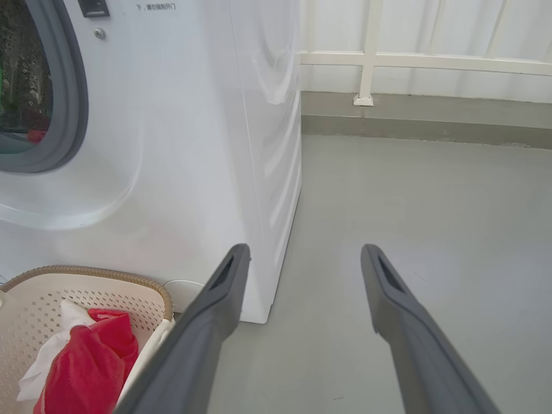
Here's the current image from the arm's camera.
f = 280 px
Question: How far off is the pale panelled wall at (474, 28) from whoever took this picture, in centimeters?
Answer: About 97.7 centimeters

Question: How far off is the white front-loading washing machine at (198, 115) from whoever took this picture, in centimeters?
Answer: About 25.8 centimeters

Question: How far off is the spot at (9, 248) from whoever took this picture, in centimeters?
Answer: About 48.4 centimeters

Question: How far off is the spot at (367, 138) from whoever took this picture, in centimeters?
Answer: About 107.3 centimeters

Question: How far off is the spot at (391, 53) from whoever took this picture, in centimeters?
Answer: About 103.8 centimeters

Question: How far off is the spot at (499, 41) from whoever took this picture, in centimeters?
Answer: About 93.3 centimeters

